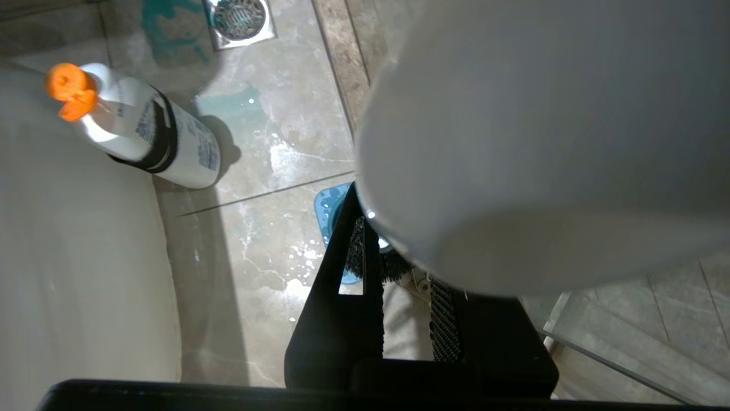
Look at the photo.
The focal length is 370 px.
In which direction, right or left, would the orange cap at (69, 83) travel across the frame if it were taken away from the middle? left
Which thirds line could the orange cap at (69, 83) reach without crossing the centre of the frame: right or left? left
